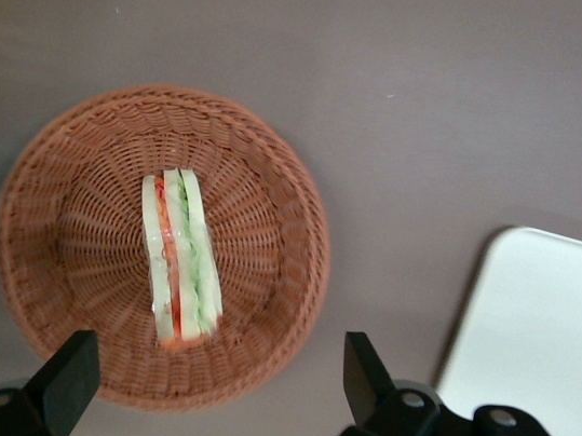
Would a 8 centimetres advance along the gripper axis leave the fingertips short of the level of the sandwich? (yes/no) Yes
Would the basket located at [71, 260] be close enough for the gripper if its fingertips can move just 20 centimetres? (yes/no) No
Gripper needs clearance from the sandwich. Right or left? Right
